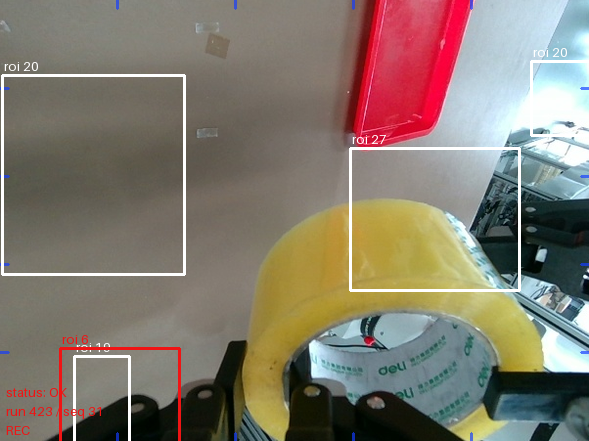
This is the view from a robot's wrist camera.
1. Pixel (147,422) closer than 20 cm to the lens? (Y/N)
Y.
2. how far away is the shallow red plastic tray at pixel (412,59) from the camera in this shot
I'd estimate 72.5 cm.
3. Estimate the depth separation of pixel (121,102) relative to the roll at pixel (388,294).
Pixel (121,102) is farther by 31.8 cm.
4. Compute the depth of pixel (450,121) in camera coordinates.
Its depth is about 93.7 cm.
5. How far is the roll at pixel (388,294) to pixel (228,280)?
Around 60.6 cm, point to point.
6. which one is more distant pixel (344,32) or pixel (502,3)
Pixel (502,3) is further.
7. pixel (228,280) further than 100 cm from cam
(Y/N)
N.
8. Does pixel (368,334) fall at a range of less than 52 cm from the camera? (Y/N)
N.
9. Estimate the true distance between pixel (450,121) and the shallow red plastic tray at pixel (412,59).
27.4 cm or so.
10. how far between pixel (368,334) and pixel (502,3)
Around 79.8 cm.
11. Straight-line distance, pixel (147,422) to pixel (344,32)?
Approximately 61.4 cm.
